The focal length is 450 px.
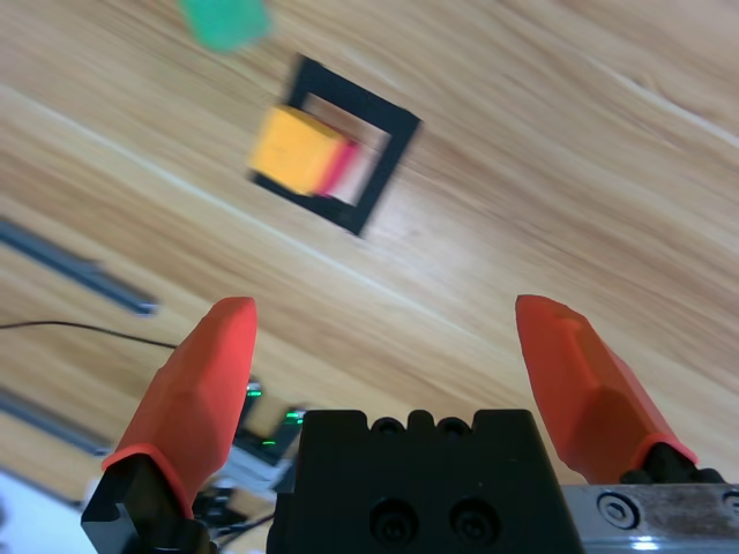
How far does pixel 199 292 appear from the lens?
0.404 meters

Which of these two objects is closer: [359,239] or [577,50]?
[577,50]

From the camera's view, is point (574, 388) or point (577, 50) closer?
point (574, 388)

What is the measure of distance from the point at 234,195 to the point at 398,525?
339mm

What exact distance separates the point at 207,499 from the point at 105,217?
0.303m

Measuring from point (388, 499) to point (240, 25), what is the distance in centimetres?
31.5

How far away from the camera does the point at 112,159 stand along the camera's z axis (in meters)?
0.370

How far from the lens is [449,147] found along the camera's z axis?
333 mm

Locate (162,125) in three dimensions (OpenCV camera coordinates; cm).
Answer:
(-16.4, -12.8, 35.5)

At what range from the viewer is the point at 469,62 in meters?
0.311

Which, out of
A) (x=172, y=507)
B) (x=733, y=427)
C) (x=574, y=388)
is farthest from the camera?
(x=733, y=427)

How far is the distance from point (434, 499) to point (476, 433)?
16 millimetres

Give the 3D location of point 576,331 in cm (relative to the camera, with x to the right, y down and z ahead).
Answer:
(5.4, 1.2, 11.7)

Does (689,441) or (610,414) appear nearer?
(610,414)

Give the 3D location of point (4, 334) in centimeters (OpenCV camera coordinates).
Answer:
(-36.7, 4.8, 44.9)

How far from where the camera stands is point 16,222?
40.3cm

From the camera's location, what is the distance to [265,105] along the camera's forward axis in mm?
339

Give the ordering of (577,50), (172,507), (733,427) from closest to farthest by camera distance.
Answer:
(172,507) < (577,50) < (733,427)

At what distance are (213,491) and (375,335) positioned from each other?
0.835 ft

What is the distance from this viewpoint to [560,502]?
66 mm

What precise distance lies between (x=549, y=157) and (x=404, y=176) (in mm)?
105

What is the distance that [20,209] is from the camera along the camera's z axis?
1.304 feet

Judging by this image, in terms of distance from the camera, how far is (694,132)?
12.12 inches
